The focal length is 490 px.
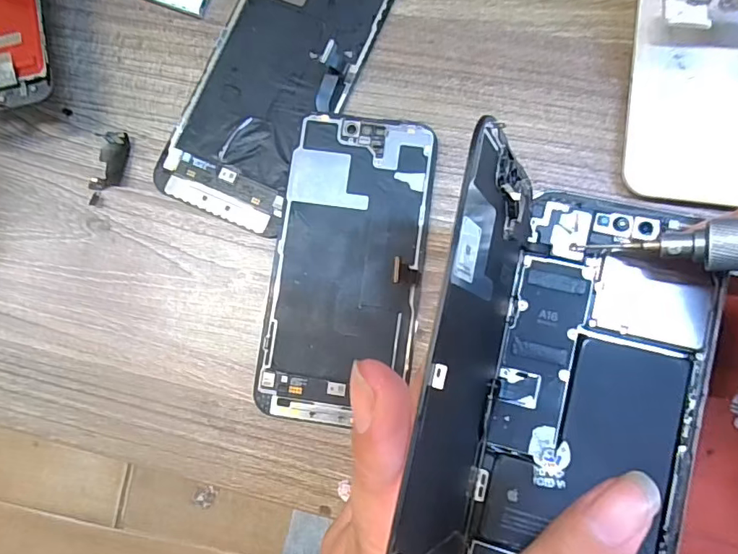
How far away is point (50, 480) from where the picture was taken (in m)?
0.962

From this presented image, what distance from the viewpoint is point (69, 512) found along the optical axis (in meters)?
0.948

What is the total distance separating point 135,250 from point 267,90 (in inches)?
4.05

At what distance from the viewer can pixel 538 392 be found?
176 mm

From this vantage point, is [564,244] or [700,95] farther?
[700,95]

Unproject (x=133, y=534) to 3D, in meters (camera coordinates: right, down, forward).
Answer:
(-0.454, 0.496, 0.931)

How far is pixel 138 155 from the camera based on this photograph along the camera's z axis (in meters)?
0.245

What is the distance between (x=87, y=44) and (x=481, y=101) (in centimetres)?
20.7

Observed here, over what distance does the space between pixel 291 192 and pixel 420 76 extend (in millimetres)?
86

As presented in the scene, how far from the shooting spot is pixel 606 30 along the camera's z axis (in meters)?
0.243

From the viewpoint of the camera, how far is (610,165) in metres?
0.233

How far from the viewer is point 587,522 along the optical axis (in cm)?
12.5

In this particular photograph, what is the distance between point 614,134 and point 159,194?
21.9 centimetres

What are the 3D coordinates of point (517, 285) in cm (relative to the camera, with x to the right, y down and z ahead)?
(5.3, 0.3, 17.9)

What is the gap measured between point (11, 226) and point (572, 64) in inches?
11.36

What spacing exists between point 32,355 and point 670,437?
27.4 cm

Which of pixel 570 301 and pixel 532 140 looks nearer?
pixel 570 301

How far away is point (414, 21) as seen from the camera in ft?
0.816

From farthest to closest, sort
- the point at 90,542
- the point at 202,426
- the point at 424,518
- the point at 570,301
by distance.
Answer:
1. the point at 90,542
2. the point at 202,426
3. the point at 570,301
4. the point at 424,518

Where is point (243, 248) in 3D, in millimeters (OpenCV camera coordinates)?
(-61, -14, 237)

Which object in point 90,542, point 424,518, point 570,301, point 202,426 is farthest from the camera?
point 90,542

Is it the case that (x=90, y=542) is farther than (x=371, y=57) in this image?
Yes

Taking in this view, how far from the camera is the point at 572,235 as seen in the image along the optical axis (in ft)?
0.591
